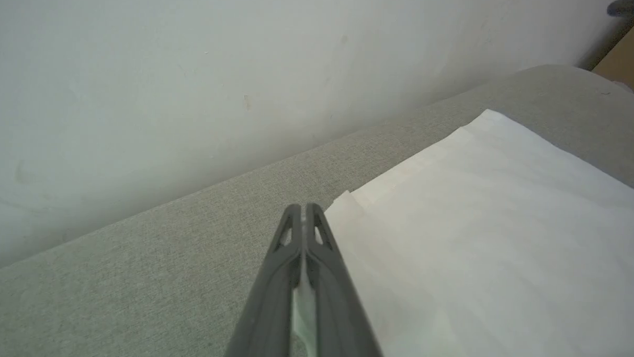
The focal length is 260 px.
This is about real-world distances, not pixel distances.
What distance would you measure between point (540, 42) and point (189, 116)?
0.626 m

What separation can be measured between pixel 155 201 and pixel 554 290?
401 millimetres

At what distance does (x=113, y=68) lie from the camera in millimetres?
200

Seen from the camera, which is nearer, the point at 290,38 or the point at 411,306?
the point at 411,306

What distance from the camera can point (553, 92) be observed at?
12.45 inches

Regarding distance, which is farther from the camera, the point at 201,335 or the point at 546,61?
the point at 546,61

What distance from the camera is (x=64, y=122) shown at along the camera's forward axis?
0.211 m

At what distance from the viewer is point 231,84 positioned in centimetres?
25.9

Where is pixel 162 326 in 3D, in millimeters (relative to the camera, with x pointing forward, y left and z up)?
(153, 93, -90)

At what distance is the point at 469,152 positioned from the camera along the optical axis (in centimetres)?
23.9

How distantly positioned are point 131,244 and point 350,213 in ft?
0.553

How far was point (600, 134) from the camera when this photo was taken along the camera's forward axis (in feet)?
0.851

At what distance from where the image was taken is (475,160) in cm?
23.0

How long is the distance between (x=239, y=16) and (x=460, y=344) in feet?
0.923

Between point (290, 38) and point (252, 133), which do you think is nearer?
point (290, 38)

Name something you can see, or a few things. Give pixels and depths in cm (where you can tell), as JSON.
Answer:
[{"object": "brown box", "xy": [625, 60]}, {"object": "white cloth", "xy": [476, 228], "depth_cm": 18.6}, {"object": "pale wall", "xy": [189, 97], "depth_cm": 24.9}]

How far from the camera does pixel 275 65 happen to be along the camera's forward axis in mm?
264

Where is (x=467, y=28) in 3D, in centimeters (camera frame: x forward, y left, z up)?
(35.4, -21.3, 21.3)
